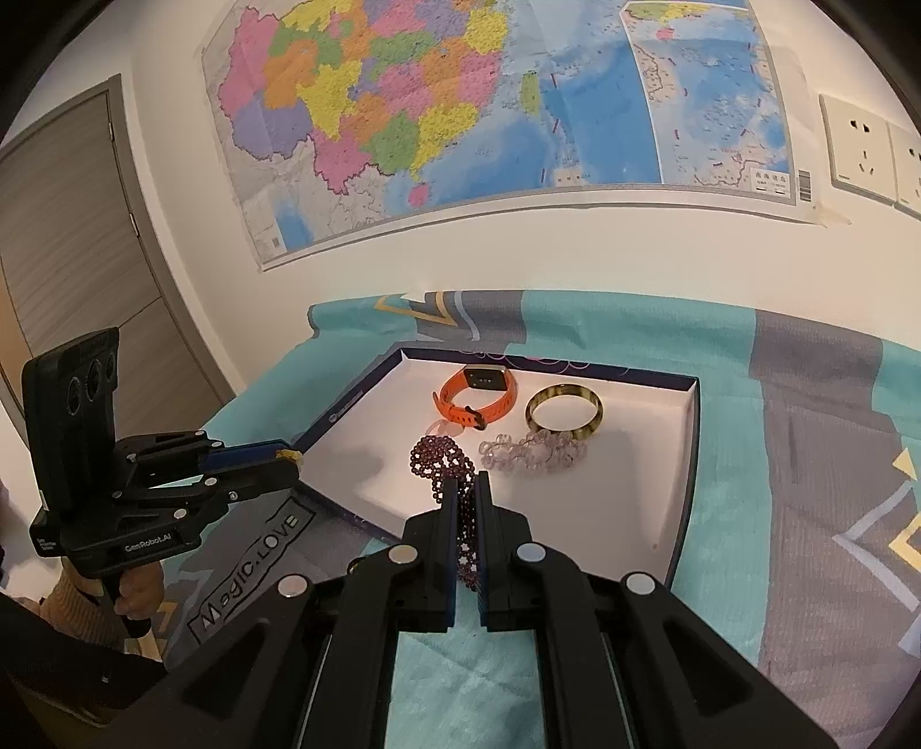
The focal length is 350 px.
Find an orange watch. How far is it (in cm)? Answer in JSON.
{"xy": [475, 375], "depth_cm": 32.3}
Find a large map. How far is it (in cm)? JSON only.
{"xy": [356, 115], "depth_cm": 33.3}
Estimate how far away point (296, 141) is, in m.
0.403
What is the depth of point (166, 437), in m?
0.176
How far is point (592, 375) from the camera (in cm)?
27.4
